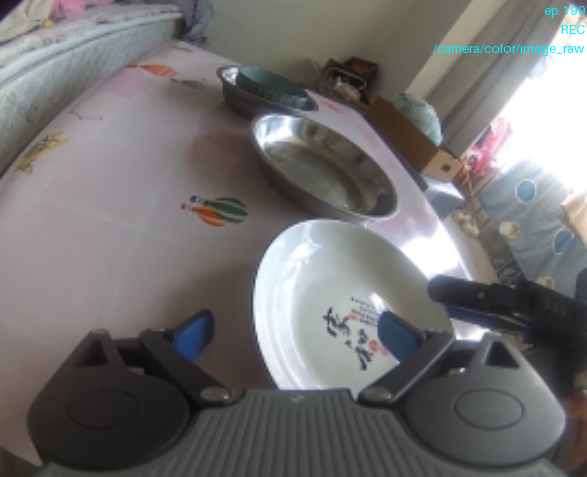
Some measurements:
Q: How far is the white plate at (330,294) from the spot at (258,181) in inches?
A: 5.7
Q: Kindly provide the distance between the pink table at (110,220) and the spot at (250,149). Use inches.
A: 7.6
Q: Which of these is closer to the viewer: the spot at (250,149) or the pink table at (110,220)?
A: pink table at (110,220)
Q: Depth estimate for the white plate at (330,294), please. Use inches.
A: 7.9
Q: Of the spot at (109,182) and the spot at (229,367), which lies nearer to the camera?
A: spot at (229,367)
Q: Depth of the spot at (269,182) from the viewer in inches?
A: 10.9
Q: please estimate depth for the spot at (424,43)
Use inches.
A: 45.3
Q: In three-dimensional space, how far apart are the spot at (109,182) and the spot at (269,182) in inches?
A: 6.2
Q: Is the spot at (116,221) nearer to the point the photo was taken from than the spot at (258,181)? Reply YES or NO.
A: YES
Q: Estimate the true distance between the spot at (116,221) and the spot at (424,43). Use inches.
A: 70.9
